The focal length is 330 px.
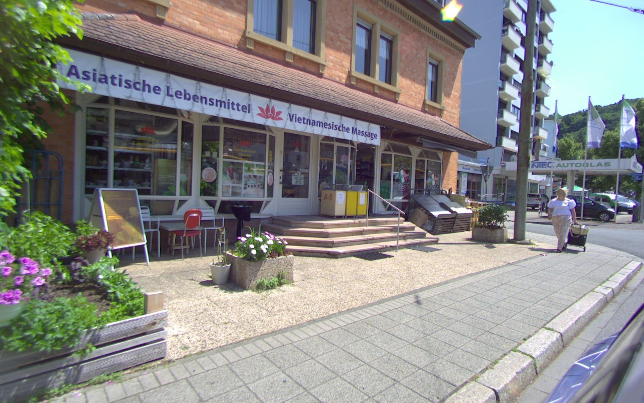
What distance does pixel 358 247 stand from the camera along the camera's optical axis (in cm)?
693

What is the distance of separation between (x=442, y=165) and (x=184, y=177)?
1019 cm

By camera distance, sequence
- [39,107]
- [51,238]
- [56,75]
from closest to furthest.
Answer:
[56,75] < [51,238] < [39,107]

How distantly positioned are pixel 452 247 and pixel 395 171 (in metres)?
5.41

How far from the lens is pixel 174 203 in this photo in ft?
21.4

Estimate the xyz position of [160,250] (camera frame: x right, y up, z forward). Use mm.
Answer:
(-2988, -964, 6330)

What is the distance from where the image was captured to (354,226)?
8018mm

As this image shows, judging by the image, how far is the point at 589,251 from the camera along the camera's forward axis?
869 centimetres

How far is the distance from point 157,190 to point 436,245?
665cm

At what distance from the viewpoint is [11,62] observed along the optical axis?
255 centimetres

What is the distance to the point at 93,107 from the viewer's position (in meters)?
5.78

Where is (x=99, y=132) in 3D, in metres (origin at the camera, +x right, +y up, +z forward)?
(-3.85, 1.11, 5.87)

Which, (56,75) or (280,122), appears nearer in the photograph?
(56,75)

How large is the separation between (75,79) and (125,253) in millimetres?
3653

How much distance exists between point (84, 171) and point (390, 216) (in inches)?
281

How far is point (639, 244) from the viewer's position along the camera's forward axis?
35.6ft

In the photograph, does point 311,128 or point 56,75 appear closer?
point 56,75

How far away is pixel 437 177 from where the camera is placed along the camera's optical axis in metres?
12.7

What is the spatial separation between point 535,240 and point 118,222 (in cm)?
1068

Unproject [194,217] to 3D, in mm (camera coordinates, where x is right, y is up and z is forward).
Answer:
(-2493, -382, 6755)

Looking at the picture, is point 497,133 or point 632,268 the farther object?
point 497,133

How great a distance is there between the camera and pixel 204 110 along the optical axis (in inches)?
215

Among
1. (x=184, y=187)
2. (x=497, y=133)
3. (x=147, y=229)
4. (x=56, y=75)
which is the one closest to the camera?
(x=56, y=75)
